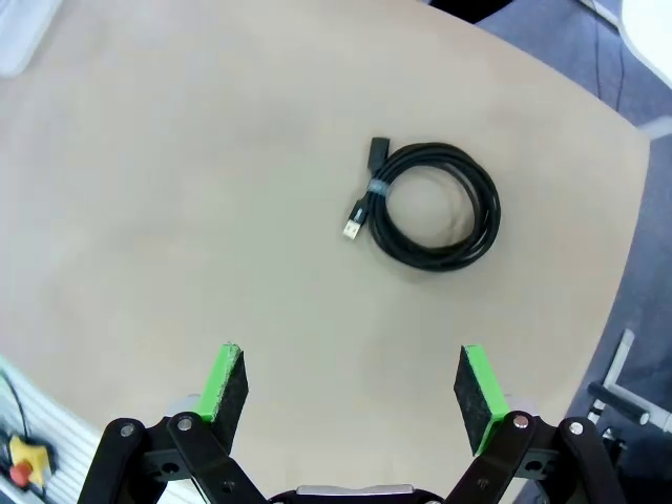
The point at column 612, row 292 or the point at column 128, row 446: which one is farther away from the camera?
the point at column 612, row 292
I need the actual distance from the point at column 612, row 292 to the point at column 161, row 309, not the on-screen one. In inches, please.
about 19.3 inches
Quick one: depth of the point at column 507, row 21 (inches)?
about 47.3 inches
how far away is the point at column 279, row 470 from the camera in this shot
In inches, please.
about 14.2 inches
Tell me how far into the scene the point at column 77, row 272 sits, measured from the camera. In inches, please.
about 14.3 inches
Estimate the true distance between the point at column 507, row 21 and the point at column 347, row 244. In inches, please.
about 55.8 inches
